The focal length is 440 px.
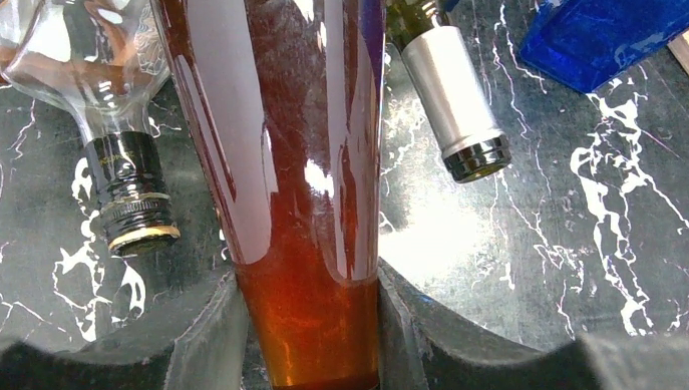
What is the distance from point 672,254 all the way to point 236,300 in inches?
11.97

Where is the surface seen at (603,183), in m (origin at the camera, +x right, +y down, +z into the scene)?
(0.174, -0.007, 0.302)

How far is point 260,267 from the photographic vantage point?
0.11 m

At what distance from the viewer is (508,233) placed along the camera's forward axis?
283mm

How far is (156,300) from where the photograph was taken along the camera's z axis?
240 millimetres

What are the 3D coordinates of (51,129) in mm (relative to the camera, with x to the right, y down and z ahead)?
(-181, -40, 256)

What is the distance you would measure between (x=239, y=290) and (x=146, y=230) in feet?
0.22

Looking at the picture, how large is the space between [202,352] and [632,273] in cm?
29.6

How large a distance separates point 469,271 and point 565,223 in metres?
0.07

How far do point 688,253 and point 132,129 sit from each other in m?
0.34

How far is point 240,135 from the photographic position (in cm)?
10.1

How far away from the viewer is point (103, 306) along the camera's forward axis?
0.23m

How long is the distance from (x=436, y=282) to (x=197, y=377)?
20.6 cm

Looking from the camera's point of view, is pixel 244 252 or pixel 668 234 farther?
pixel 668 234

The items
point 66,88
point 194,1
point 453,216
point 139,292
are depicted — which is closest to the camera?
point 194,1

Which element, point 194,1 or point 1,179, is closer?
point 194,1

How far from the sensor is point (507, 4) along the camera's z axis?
33.0cm

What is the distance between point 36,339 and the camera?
0.23 meters

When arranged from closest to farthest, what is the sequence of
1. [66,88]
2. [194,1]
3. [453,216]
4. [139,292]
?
[194,1], [66,88], [139,292], [453,216]

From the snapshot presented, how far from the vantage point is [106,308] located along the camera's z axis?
9.25 inches

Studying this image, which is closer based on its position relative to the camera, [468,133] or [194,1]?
[194,1]

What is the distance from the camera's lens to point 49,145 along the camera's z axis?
0.25 m

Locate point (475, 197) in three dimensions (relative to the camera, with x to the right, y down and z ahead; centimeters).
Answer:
(8.4, 0.2, 28.6)
